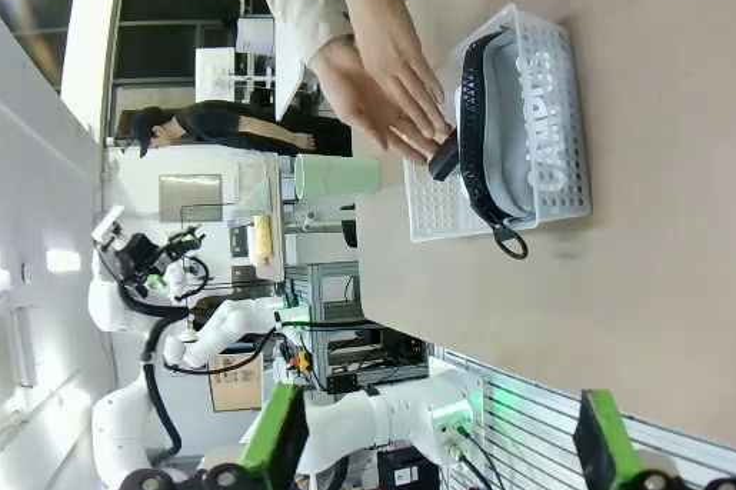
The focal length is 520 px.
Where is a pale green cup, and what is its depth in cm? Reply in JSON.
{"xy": [322, 175], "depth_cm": 91.9}
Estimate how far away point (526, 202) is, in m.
0.466
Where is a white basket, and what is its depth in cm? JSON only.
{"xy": [542, 49], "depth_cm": 45.0}
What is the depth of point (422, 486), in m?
1.105
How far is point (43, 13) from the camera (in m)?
3.508
